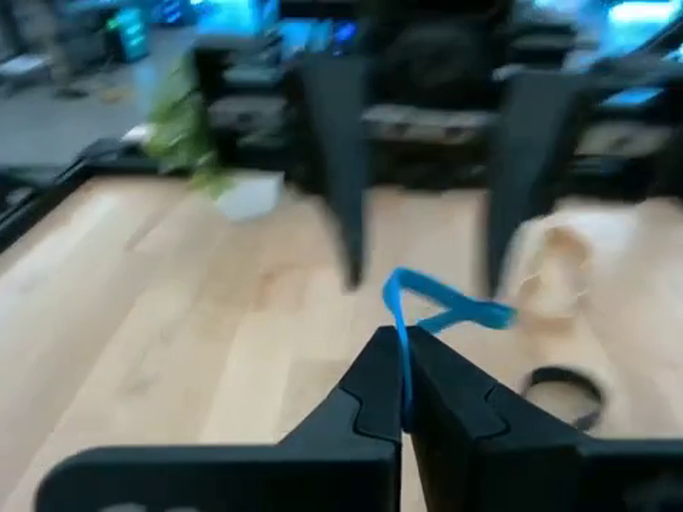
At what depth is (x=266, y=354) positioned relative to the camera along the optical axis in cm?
33.8

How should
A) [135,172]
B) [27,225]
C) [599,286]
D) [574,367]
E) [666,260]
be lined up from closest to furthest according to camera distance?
[574,367]
[599,286]
[666,260]
[27,225]
[135,172]

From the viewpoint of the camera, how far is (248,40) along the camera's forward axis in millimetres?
170

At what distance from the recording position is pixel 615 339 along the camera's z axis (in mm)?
349

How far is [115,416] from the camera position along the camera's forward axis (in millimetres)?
295

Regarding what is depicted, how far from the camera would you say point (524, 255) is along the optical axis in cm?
44.1

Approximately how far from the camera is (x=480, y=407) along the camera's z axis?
66mm

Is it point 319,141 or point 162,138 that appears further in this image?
point 162,138

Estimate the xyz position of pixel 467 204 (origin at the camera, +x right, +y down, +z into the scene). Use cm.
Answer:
(14.4, -5.9, 52.4)

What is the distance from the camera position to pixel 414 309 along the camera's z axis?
377 mm

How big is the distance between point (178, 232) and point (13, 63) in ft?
14.768

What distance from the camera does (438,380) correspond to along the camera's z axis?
0.250 feet

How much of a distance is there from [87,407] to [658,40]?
2.008 feet

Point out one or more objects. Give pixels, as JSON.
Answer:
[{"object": "blue rubber band", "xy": [443, 302]}]

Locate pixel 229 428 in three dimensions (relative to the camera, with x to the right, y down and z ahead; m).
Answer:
(-0.070, 0.108, 0.288)

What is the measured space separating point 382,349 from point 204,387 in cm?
25.5

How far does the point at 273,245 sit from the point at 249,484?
1.390 feet

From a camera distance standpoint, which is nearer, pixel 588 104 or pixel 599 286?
pixel 588 104
